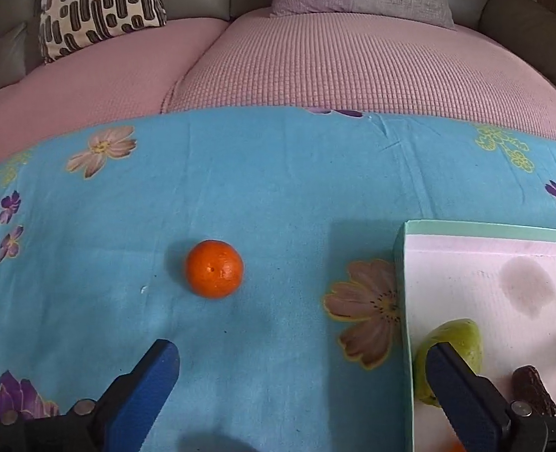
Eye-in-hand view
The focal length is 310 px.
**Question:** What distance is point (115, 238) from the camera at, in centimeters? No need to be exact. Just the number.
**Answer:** 21

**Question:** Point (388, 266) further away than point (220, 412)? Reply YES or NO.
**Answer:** YES.

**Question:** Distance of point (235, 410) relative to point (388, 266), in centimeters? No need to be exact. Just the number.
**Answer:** 13

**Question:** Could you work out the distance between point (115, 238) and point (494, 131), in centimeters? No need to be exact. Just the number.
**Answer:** 40

